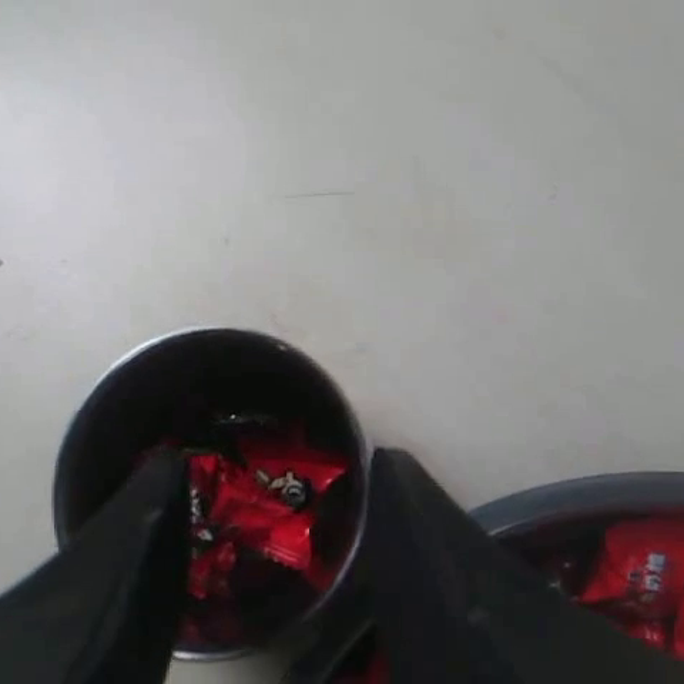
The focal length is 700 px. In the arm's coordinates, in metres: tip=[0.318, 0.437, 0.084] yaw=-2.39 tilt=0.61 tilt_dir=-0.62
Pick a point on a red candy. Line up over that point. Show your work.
Red candy: pixel (651, 556)
Going straight down, the gripper lands at: (305, 493)
Error right in the image ≈ 0.085 m
Error up in the image ≈ -0.013 m
Image right, in the arm's axes = (cos(yaw), sin(yaw)) = (cos(-2.39), sin(-2.39)) = (-0.731, -0.683)
Image up, in the arm's axes = (-sin(yaw), cos(yaw)) = (0.683, -0.731)
Move = error right × image right + error up × image up = 0.085 × (-0.731, -0.683) + (-0.013) × (0.683, -0.731) = (-0.071, -0.049) m
New position = tip + move = (0.318, 0.437) + (-0.071, -0.049) = (0.247, 0.388) m
Distance to move = √((-0.071)² + (-0.049)²) = 0.086 m
Lined up before moving (within 0.02 m)? 0.086 ≥ 0.02, so no
